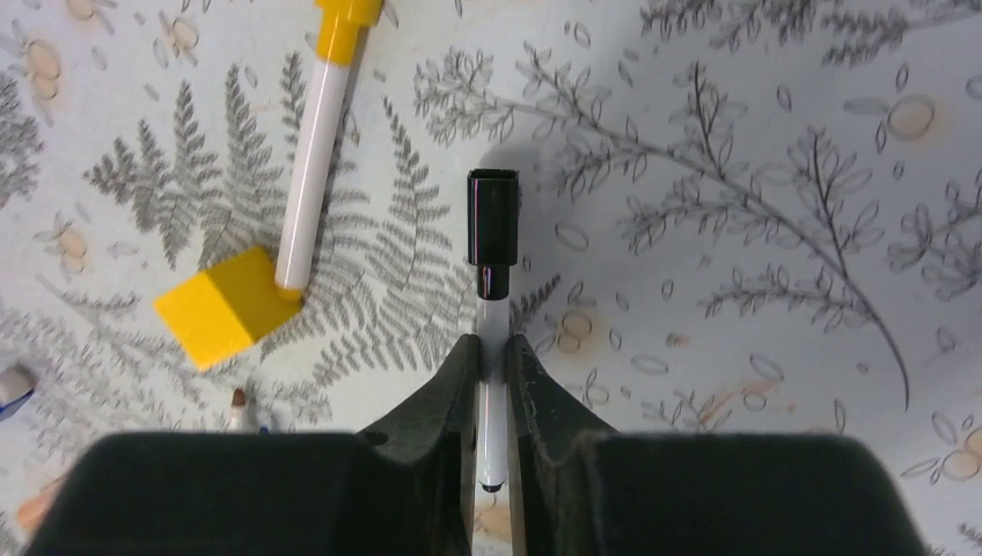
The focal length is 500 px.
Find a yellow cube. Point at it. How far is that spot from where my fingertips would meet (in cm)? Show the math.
Where the fingertips would meet: pixel (493, 345), depth ≈ 14.9 cm
Yellow cube: pixel (226, 307), depth ≈ 14.0 cm
Ahead = object depth − fingertip depth = 14.0 − 14.9 = -0.9 cm
Right of the fingertips ≈ -7.5 cm
Down from the fingertips ≈ -1.2 cm
Straight-line distance = √(ahead² + right² + down²) = √((-0.9)² + (-7.5)² + (-1.2)²) = 7.6 cm
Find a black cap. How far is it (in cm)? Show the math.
Pixel: (492, 184)
Opposite edges: (493, 169), (493, 299)
Span in the image = 299 − 169 = 130 px
True span ≈ 3.5 cm
Distance from the camera = focal length × true span / span in the image = 500 × 3.5 / 130 = 13.5 cm
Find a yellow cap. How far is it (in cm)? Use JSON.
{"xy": [338, 43], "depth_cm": 12.5}
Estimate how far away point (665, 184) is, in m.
0.130
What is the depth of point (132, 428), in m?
0.204
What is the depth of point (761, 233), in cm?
12.9
